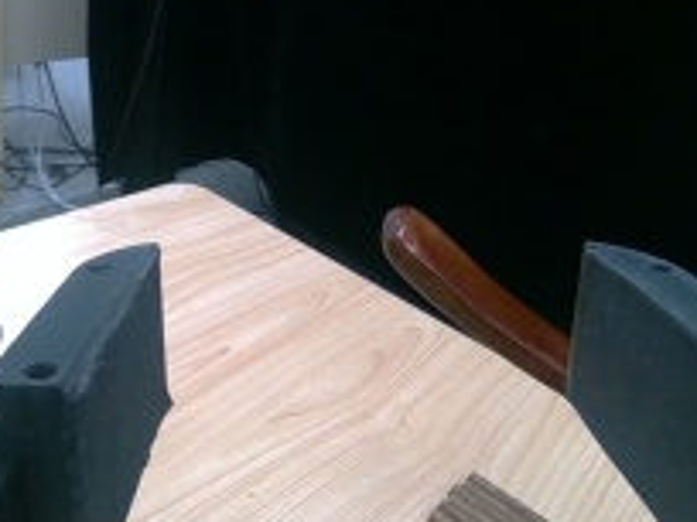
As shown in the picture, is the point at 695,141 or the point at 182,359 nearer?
the point at 182,359

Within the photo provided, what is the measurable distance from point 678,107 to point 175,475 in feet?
3.080

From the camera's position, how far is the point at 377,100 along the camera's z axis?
1.380 meters

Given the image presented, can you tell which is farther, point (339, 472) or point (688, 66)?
point (688, 66)

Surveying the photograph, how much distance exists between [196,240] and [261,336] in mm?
115

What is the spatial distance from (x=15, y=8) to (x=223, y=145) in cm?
51.0

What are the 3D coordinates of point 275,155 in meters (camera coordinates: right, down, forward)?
(-0.163, -0.231, 1.606)

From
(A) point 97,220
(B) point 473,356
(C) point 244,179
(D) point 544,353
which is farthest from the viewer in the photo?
(C) point 244,179

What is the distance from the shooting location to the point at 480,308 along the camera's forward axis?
0.135 m

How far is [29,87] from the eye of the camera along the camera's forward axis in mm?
1775

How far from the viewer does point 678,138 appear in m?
1.060

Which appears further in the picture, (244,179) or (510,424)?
(244,179)

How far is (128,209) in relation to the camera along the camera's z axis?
54.4 cm

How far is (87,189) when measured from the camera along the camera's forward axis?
1.764 m

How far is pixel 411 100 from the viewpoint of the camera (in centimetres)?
133.1

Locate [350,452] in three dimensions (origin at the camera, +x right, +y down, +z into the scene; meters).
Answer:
(0.000, 0.098, 0.380)

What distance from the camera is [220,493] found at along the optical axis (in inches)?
13.30

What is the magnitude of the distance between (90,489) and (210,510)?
10.74 inches

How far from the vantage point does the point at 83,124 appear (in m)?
1.852

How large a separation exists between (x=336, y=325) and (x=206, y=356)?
9.1cm

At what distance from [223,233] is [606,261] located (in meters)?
0.463

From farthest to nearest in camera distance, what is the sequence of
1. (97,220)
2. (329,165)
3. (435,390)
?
(329,165) → (97,220) → (435,390)

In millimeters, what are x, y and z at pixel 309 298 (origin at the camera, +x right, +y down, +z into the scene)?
(-27, 25, 494)
